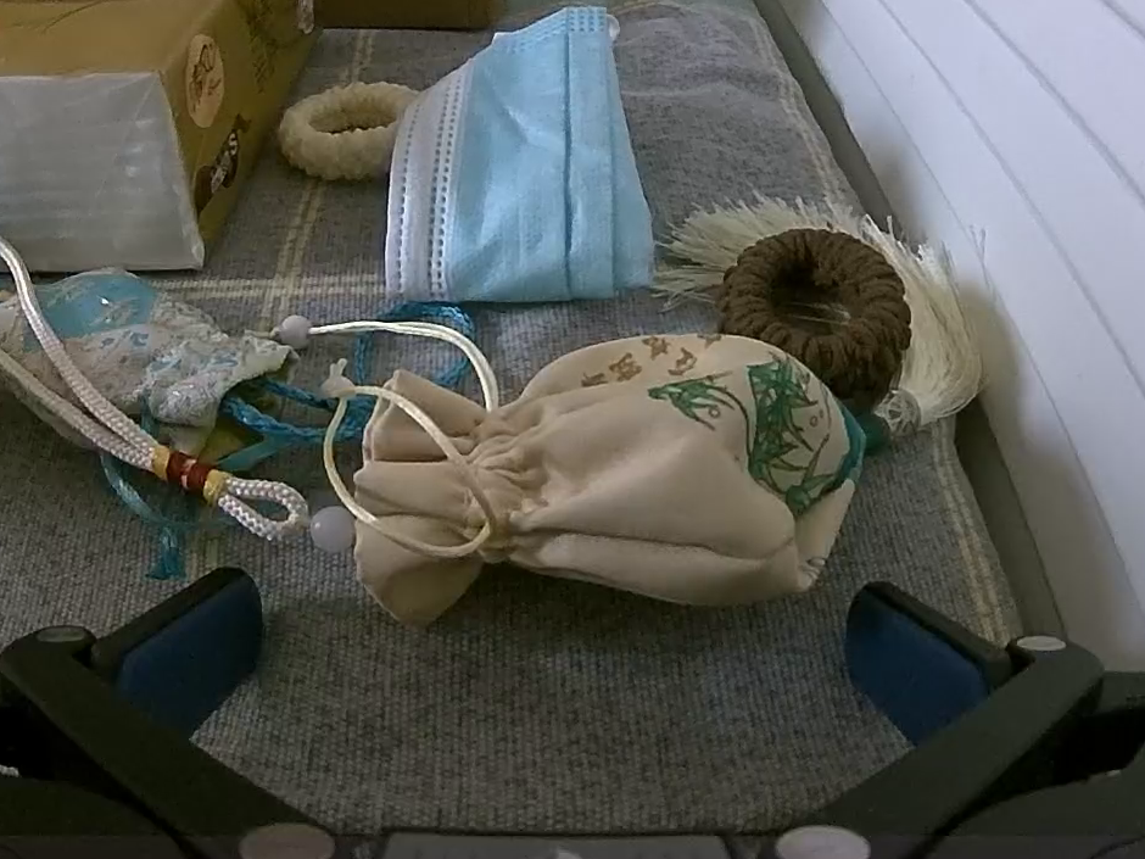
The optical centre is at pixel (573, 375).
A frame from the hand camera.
Estimate the camera-relative 3D coordinates of the blue face mask. Units: inches. Axes: x right, y down, z forward.
=> -0.3, -1.8, 8.0
What would the coordinates of the beige drawstring pouch be in the camera's reference frame (x right, y down, z forward), in inches?
=> 0.4, 0.6, 5.0
